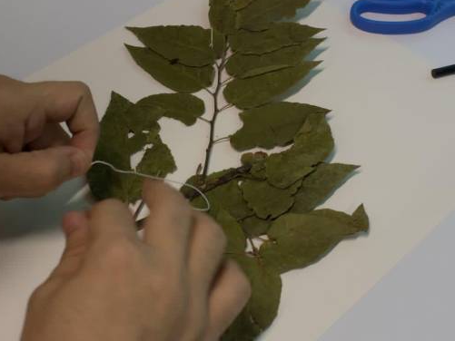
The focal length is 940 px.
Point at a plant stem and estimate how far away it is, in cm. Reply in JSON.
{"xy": [214, 115], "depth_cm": 75.7}
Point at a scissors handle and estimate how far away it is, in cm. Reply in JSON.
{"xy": [416, 5], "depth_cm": 82.9}
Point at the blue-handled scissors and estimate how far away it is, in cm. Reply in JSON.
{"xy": [434, 3], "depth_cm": 82.2}
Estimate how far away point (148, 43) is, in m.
0.786
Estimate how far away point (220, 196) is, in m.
0.697
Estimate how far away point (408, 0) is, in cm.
82.7
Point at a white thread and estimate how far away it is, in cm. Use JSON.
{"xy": [158, 179], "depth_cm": 70.7}
